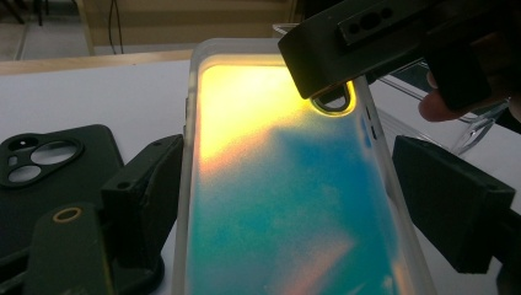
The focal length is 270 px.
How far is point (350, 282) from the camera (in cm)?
6.8
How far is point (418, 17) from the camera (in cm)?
8.2
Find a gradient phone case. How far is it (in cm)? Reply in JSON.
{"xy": [294, 225], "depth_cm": 7.6}
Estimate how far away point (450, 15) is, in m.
0.077
